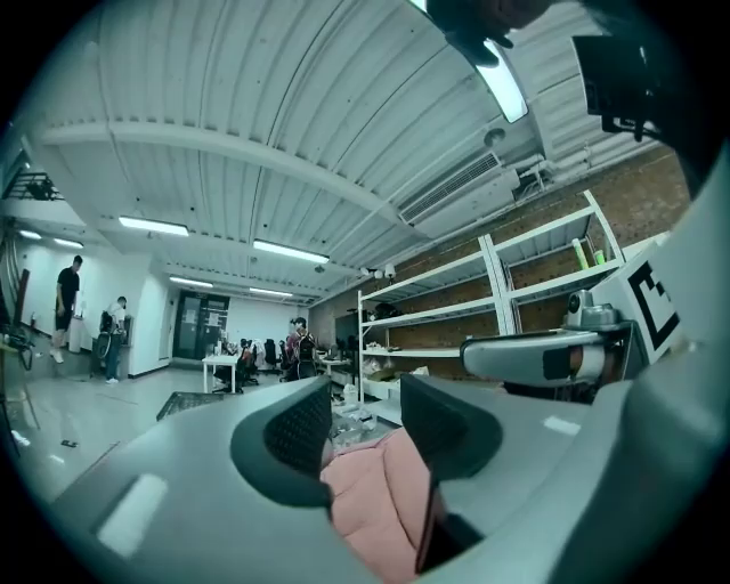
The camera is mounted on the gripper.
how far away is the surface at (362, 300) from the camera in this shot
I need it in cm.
About 272.3cm.
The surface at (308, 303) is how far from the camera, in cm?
I'd estimate 561.9cm.
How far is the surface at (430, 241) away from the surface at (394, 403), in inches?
Around 98.6in, point to point.
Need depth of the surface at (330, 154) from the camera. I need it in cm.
It's 141.9cm away.
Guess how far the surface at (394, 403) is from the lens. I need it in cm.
The camera is 233.7cm from the surface at (394, 403).
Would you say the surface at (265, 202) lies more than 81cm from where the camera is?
Yep
